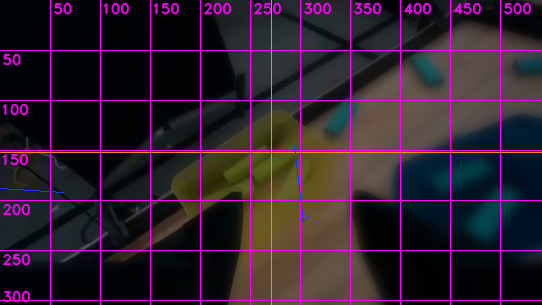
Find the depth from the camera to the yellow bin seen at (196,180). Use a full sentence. The z-distance from the camera to the yellow bin seen at (196,180) is 371 millimetres.
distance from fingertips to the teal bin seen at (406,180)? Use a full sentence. The straight-line distance between the gripper tips and the teal bin seen at (406,180) is 248 millimetres.
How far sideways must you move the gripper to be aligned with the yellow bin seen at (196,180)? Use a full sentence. With respect to the gripper tips, the lateral displacement of the yellow bin seen at (196,180) is 114 millimetres left.
